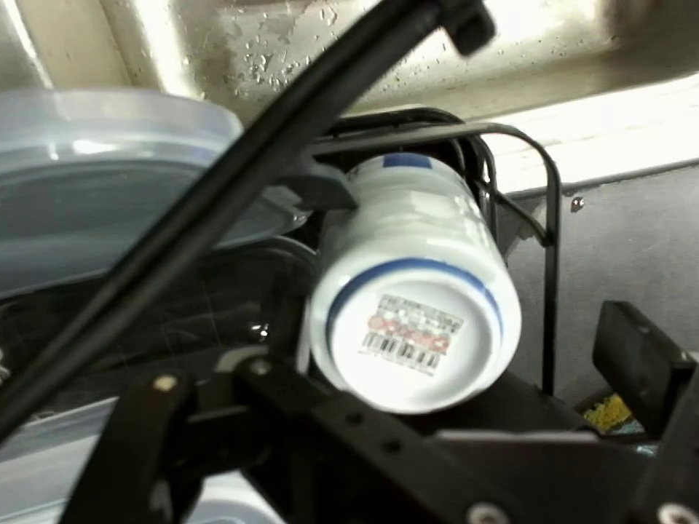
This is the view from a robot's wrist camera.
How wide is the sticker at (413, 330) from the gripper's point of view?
0.028m.
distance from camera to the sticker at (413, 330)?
0.171m.
